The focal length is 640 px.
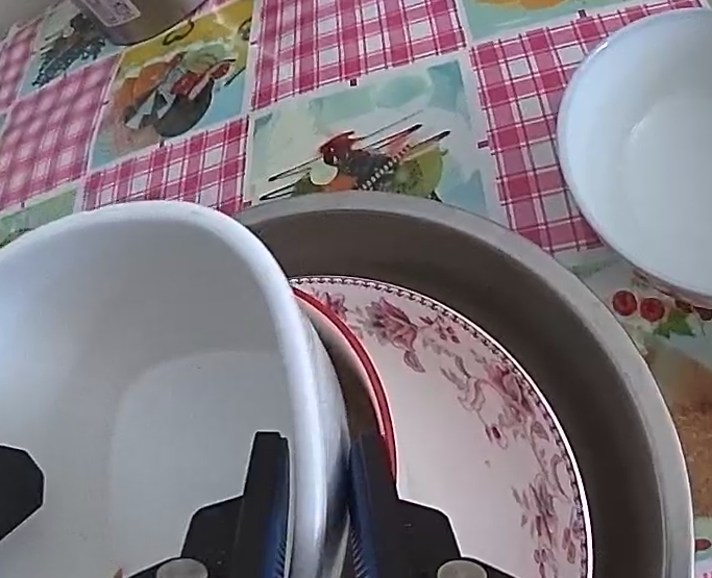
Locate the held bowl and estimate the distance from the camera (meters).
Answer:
(107, 373), 0.158 meters

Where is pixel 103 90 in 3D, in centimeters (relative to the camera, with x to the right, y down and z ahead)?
(-17.9, -14.3, 41.8)

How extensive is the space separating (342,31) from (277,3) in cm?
6.9

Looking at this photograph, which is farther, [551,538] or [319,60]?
[319,60]

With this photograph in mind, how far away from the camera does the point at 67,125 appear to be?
41.5cm

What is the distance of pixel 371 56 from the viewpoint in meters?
0.32

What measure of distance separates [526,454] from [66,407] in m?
0.12

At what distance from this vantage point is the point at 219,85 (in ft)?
1.20

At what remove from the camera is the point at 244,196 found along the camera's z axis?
316 millimetres

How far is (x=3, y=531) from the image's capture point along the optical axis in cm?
12.7

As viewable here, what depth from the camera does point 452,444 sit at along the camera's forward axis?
7.45 inches

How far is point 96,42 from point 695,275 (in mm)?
467

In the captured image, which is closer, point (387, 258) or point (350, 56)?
point (387, 258)

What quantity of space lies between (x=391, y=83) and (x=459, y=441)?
0.19 meters

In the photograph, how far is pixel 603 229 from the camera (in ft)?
0.59

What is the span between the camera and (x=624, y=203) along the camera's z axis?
204 millimetres

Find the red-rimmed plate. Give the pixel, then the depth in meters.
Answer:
(462, 425), 0.190 meters

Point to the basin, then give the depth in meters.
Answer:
[618, 342], 0.160 meters

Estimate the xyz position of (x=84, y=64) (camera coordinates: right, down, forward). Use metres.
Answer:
(-0.213, -0.180, 0.455)

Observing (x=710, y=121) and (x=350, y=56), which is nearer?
(x=710, y=121)
